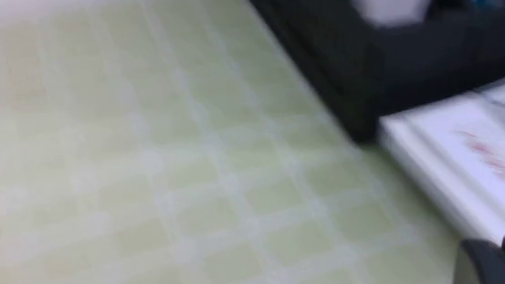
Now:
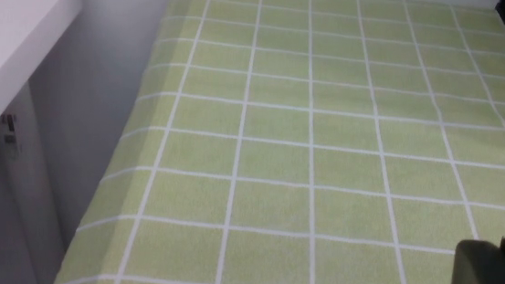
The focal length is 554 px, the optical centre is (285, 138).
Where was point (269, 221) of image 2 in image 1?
out of view
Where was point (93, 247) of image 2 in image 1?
out of view
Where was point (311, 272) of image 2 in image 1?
out of view
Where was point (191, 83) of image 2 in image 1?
out of view
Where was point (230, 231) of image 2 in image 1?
out of view
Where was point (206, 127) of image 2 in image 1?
out of view
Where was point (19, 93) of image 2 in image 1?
out of view
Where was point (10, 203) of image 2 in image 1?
out of view
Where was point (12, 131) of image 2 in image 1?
out of view
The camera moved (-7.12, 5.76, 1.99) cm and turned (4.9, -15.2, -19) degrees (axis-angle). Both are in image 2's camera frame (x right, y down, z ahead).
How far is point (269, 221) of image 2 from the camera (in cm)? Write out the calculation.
Match in image 1: out of view, so can't triangulate
Depth by eye ≈ 32.0 cm
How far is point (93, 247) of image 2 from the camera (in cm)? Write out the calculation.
Match in image 1: out of view, so can't triangulate
Depth by eye ≈ 29.5 cm
